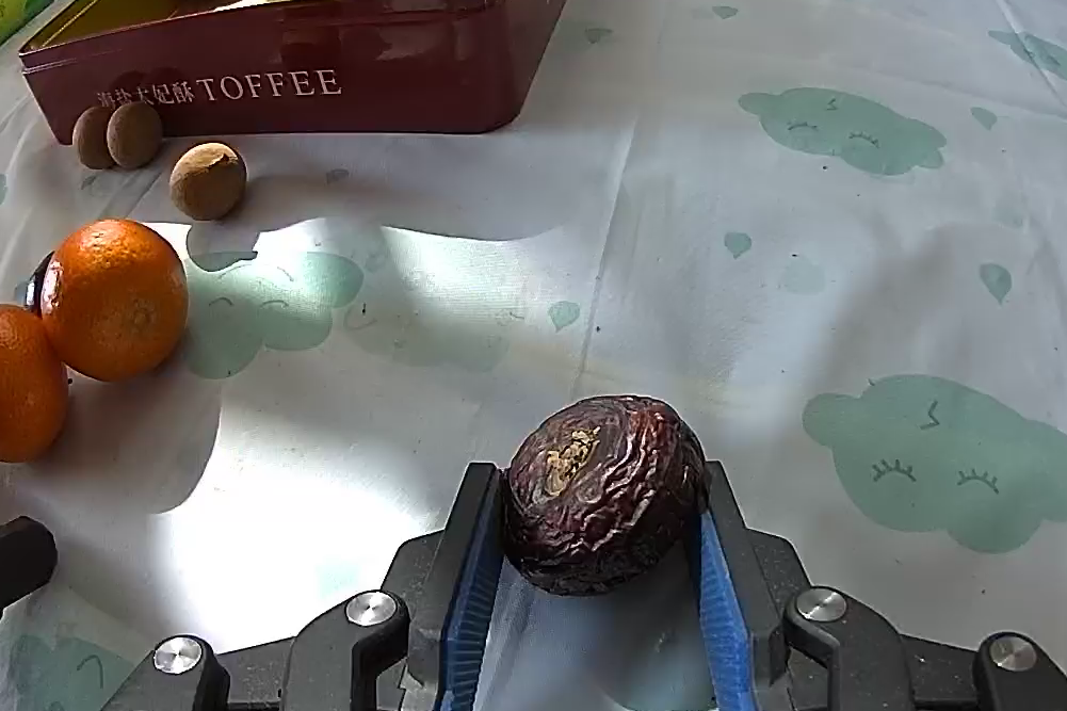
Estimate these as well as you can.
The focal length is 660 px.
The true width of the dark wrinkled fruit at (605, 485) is 4 cm.
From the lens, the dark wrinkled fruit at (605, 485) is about 10 cm away.
